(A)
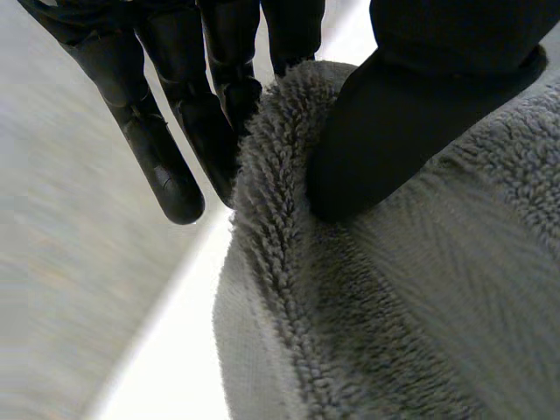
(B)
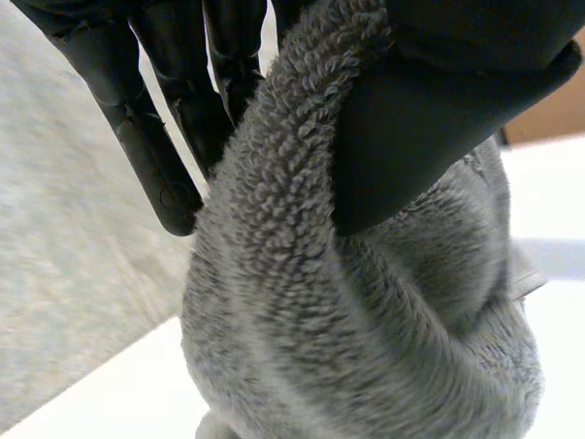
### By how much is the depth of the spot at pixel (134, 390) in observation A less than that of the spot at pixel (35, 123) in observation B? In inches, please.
5 in.

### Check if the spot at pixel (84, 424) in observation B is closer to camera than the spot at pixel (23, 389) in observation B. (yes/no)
Yes.

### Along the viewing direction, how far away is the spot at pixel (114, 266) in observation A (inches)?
20 in.

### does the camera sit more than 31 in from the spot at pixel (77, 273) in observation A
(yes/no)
No.

